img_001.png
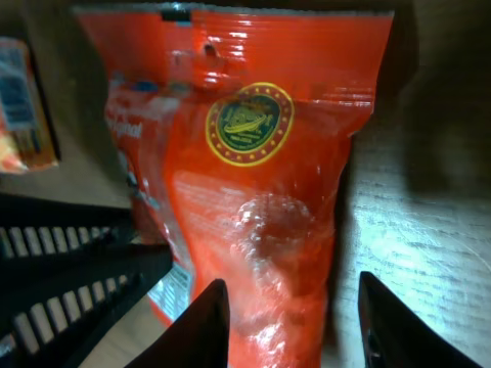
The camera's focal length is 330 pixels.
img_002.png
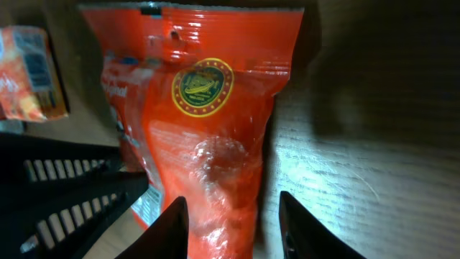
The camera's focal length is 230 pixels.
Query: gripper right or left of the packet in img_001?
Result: right
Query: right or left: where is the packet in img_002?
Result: left
